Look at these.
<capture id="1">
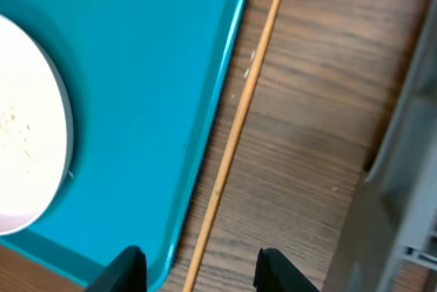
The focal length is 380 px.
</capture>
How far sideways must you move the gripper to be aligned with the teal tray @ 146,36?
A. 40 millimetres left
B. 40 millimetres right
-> A
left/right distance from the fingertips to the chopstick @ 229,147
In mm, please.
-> 20 millimetres right
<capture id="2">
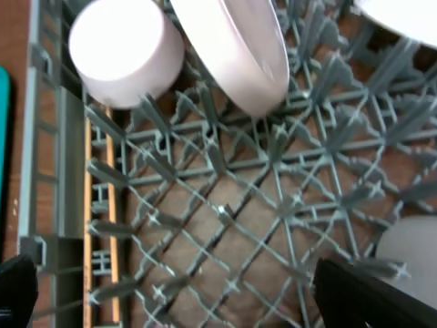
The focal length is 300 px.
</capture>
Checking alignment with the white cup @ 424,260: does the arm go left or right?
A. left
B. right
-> B
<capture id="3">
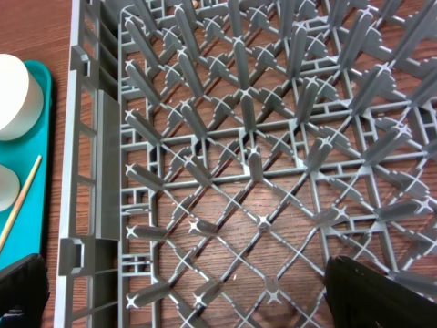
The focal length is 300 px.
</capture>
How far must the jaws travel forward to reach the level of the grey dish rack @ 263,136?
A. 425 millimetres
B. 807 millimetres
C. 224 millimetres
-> C
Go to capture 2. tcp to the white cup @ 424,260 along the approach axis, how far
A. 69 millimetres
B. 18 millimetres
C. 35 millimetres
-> A
